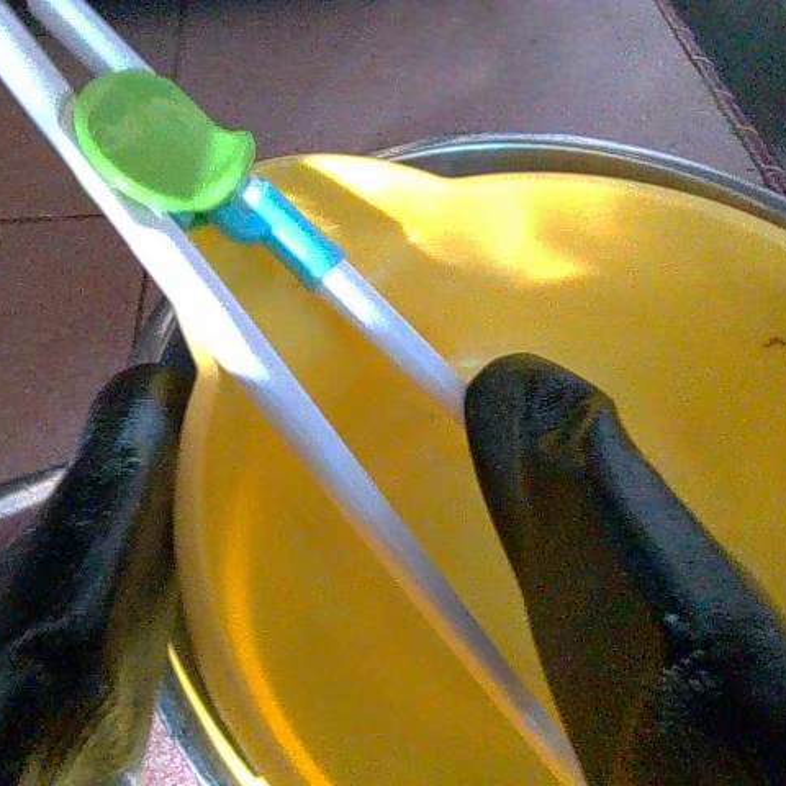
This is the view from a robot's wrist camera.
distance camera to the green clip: 106 millimeters
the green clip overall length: 30 millimeters
